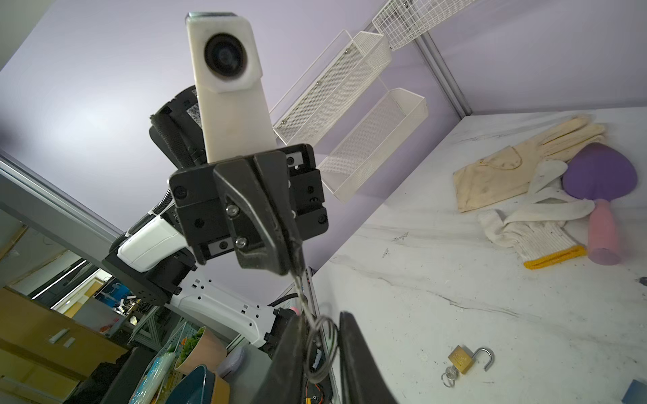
Question: If you measured straight from pixel (x=223, y=126) to the open brass padlock at pixel (x=462, y=360) with a ruler, what would you get? Give it in centimetres.
Answer: 41.4 cm

Question: Compute the norm of the vector from pixel (x=344, y=263) to pixel (x=251, y=377). Give it in centimetres.
Answer: 40.0 cm

Question: depth from camera for pixel (x=251, y=377)
Give it in centimetres.
Answer: 64.3 cm

Question: Let me know the depth of the open brass padlock at pixel (x=462, y=360). Give it in centimetres.
Answer: 32.3 cm

Question: What's the range from the camera to pixel (x=59, y=193)? Give it in centimetres.
Answer: 61.2 cm

Question: Distance, pixel (x=59, y=193) to pixel (x=192, y=228)? Give it in centimetres.
Answer: 77.0 cm

Question: Where along the depth axis is pixel (x=335, y=272), counting from the camera? Give it in centimetres.
Answer: 68.9 cm

